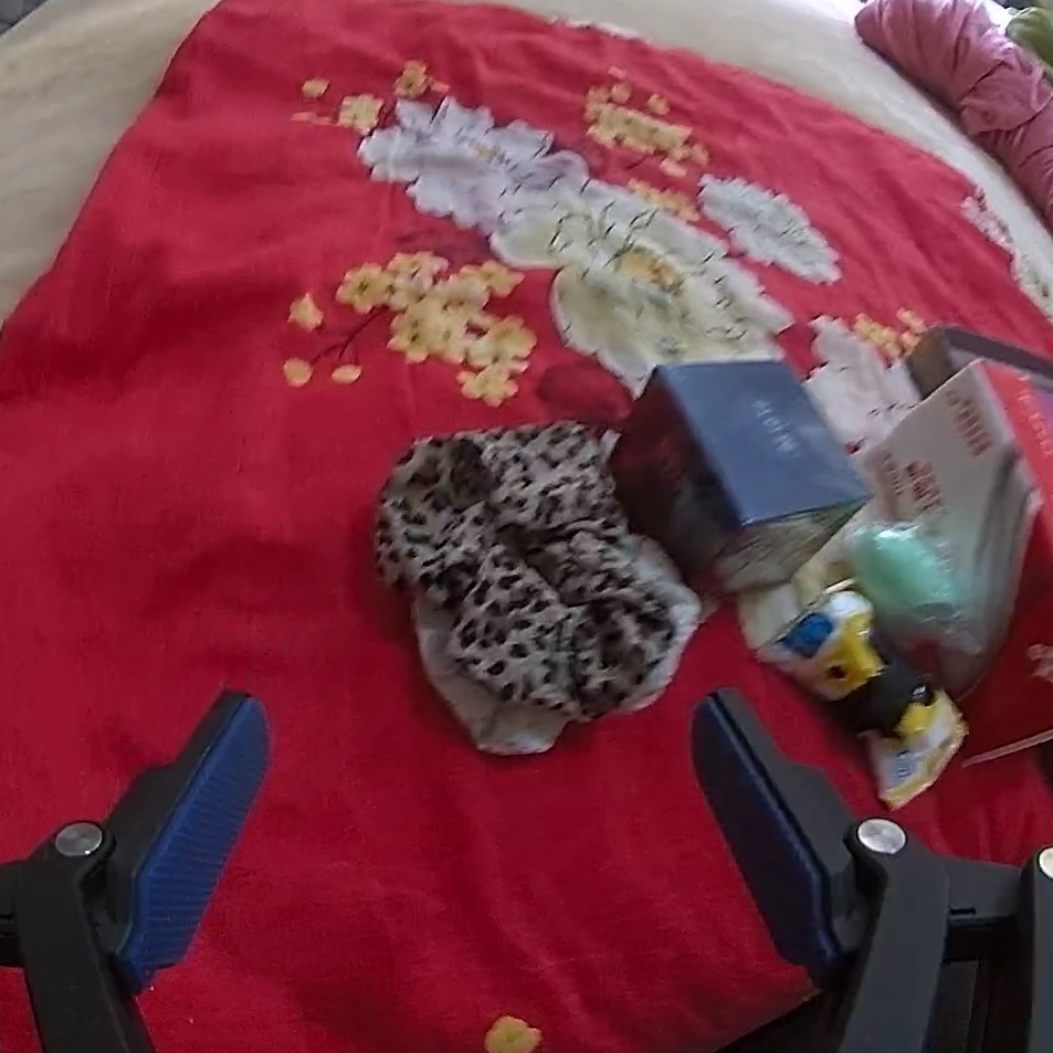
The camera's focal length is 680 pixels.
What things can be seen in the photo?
Leopard-print cloth, dark blue box, colourful wrapper, green item, red and white item, floral fabric
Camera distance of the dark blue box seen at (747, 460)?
0.229m
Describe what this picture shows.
A gripper with two blue-padded jaws is over a red floral fabric, with a crumpled leopard-print cloth in front of it and a dark blue box and other small items to the right.
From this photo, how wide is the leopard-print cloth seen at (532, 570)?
0.082m
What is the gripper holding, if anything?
Nothing, its jaws are open
